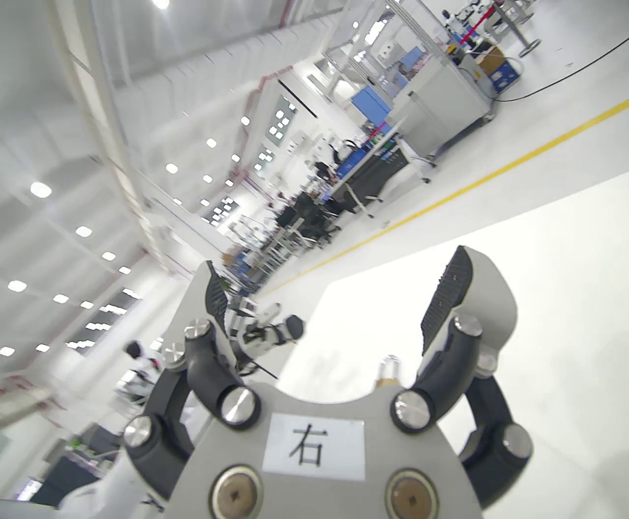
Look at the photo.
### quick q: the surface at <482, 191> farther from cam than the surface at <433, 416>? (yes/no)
Yes.

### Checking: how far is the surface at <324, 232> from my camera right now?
4.94 m.

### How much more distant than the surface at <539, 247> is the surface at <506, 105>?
2.06 m.

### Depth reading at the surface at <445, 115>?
2.62 m.

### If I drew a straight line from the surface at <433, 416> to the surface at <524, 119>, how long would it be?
2.80 m.

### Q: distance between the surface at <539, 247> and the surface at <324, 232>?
4.64 m.

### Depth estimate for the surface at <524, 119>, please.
1.93 m.

